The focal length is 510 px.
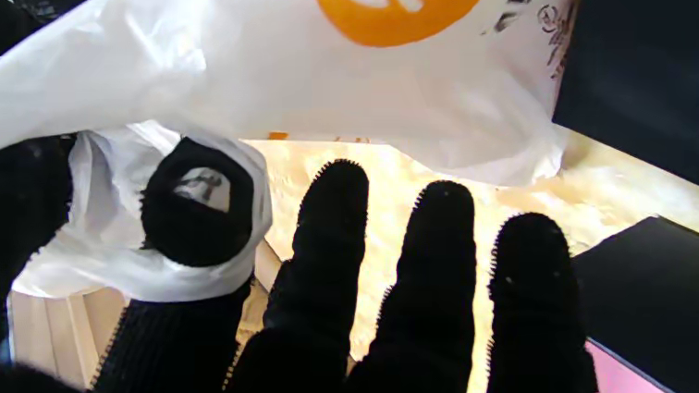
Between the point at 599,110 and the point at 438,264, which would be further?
the point at 599,110

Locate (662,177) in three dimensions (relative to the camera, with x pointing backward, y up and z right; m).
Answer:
(-0.221, 0.009, 0.118)

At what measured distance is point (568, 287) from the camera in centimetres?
12.2

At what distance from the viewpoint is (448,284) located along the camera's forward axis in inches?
4.91

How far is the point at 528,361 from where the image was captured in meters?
0.11

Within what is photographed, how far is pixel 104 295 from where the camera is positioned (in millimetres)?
563

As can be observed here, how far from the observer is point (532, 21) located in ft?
0.61

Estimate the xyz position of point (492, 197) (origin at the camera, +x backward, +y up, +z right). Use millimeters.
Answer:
(-301, 1, 76)

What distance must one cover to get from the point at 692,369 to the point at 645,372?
12 mm

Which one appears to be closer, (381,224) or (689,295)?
(689,295)

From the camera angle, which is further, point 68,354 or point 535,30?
point 68,354

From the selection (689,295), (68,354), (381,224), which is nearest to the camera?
(689,295)

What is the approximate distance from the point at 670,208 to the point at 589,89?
6.0 cm

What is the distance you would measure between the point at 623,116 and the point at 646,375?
3.32 inches

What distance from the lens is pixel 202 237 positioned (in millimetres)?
90

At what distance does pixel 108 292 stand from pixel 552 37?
542mm

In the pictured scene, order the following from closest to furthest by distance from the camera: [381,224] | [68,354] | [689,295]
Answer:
[689,295], [381,224], [68,354]

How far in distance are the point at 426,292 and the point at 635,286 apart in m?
0.10

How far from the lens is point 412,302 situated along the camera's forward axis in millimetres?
121

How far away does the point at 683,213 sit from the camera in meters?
0.22

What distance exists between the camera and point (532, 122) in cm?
20.6

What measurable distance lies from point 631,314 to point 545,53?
0.09 meters

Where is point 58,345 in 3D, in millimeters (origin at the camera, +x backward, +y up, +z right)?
(-497, -159, -305)
